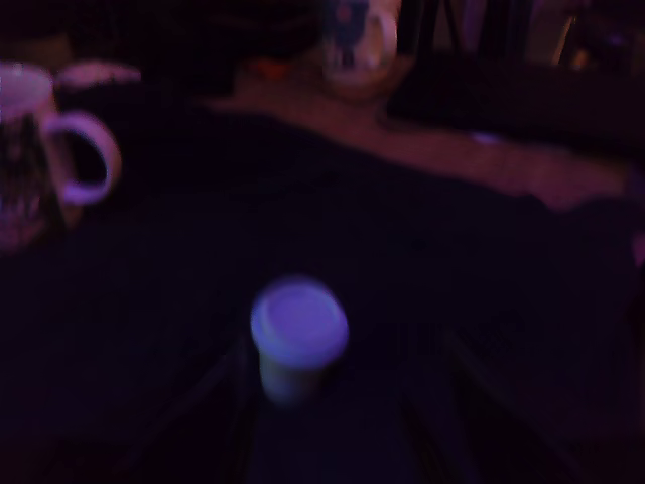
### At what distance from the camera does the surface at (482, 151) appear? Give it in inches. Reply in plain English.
Roughly 14.6 inches.

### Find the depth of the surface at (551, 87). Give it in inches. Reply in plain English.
The depth is 17.8 inches.

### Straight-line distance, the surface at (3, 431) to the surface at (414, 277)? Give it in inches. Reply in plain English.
I'd say 7.5 inches.

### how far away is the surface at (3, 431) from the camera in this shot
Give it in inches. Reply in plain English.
Estimated at 6.7 inches.

